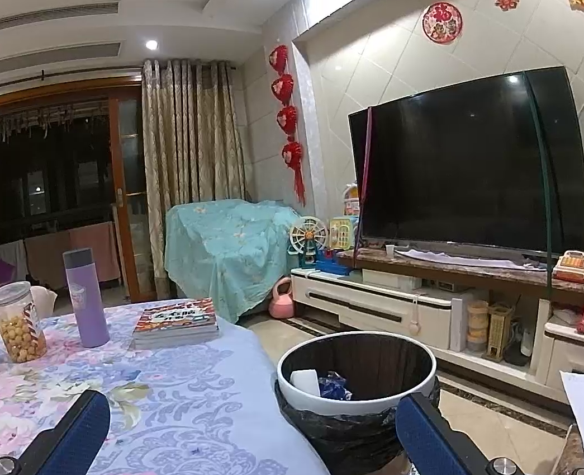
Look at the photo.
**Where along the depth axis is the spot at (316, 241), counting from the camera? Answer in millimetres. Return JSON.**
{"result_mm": 2189}

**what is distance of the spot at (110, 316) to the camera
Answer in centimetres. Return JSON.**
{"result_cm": 78.9}

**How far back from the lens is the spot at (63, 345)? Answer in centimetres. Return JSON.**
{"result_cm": 58.4}

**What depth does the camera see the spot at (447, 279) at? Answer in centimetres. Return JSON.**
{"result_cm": 127.6}

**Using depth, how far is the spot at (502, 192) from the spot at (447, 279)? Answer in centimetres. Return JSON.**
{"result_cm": 42.4}

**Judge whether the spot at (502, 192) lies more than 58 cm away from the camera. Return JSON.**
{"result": true}

